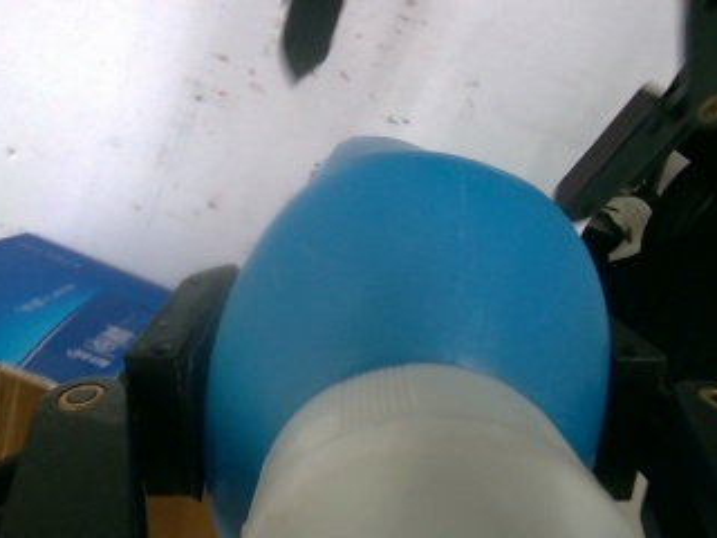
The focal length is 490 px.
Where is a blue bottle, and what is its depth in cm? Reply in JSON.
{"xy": [417, 265], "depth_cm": 6.9}
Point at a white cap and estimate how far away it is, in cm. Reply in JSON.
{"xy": [417, 453], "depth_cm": 4.8}
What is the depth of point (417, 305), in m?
0.068
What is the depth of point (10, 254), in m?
0.330
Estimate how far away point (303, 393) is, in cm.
6.9
